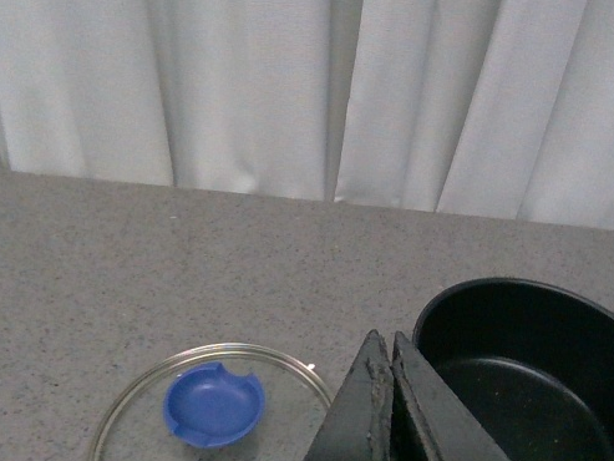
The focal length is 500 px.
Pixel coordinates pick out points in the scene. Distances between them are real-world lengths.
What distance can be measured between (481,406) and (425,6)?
0.362 m

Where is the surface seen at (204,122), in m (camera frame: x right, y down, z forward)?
(-0.116, -0.122, 0.582)

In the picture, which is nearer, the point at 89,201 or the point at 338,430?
the point at 338,430

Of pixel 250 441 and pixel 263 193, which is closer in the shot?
pixel 250 441

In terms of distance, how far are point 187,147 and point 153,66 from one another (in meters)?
0.098

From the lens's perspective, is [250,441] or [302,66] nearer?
[250,441]

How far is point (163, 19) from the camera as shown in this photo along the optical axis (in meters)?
0.528

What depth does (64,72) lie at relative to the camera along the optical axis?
0.557 meters

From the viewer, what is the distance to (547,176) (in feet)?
1.880

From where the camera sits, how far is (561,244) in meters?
0.564

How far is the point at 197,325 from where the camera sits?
430 millimetres

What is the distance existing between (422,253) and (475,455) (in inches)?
18.95

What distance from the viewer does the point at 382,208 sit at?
605 mm

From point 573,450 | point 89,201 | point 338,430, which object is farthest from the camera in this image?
point 89,201

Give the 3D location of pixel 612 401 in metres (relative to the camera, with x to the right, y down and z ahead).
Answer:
(0.223, 0.125, 0.343)

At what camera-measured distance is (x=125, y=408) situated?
355mm

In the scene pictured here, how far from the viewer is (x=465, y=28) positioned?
0.500 metres

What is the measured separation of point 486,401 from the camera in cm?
36.5

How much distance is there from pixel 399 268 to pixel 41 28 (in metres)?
0.442

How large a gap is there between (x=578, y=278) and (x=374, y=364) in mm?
514

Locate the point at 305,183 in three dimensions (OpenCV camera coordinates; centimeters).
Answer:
(-0.1, -5.5, 59.8)

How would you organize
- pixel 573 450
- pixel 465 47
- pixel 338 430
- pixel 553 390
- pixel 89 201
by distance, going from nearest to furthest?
pixel 338 430
pixel 573 450
pixel 553 390
pixel 465 47
pixel 89 201

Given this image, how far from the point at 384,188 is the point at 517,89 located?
0.590ft
